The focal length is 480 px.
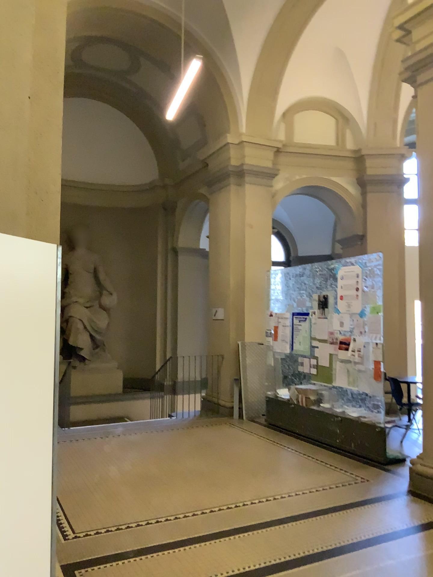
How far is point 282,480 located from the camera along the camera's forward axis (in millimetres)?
4891

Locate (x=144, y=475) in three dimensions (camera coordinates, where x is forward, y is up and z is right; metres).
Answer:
(4.91, -1.97, -0.73)

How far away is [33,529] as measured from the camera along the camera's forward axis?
1.93 metres

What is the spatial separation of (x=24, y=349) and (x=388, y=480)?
4204 millimetres

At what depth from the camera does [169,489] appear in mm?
4527

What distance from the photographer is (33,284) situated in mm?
1959

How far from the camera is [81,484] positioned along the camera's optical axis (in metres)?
4.55

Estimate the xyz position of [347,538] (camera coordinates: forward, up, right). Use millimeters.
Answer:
(3572, -1905, 978)

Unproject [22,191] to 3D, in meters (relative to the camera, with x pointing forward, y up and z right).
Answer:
(2.43, 0.46, -0.97)

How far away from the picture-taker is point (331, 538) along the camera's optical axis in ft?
11.7

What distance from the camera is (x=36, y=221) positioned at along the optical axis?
2.47 m

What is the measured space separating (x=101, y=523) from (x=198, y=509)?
816 mm

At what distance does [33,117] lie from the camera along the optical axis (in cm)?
256

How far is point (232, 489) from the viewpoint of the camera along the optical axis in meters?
4.58

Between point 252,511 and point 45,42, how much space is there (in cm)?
376
